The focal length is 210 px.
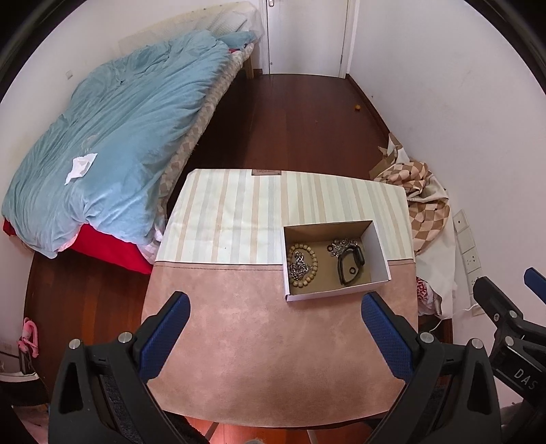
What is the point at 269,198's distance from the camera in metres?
0.48

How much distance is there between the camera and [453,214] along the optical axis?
68.7cm

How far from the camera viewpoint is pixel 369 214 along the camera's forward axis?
0.46 meters

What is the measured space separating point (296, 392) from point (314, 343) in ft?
0.33

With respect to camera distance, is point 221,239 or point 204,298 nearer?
point 204,298

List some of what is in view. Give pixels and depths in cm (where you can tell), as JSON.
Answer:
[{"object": "blue duvet", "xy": [113, 136], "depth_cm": 39.9}, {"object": "silver chain", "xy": [299, 264]}, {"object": "table", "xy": [259, 341], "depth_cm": 33.8}, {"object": "black band", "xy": [349, 264]}, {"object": "wooden bead bracelet", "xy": [312, 252]}, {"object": "open white cardboard box", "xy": [378, 247], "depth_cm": 35.2}]

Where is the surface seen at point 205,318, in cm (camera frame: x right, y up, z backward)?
(-13.1, -16.4, -35.7)

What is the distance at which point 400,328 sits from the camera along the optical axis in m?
0.07

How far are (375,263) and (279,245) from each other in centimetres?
19.5

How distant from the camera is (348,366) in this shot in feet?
1.01

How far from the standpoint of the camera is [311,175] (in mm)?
513

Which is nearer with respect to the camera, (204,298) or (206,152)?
(204,298)

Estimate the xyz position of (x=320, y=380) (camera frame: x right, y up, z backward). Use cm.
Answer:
(8.3, -26.7, -29.9)

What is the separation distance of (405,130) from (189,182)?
126.8 centimetres

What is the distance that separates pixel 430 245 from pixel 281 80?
6.712 feet

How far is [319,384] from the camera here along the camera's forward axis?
29.6 cm

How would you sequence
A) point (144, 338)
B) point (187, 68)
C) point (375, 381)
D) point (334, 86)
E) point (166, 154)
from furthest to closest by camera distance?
point (334, 86) → point (187, 68) → point (166, 154) → point (375, 381) → point (144, 338)

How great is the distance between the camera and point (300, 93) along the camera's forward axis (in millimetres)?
1614
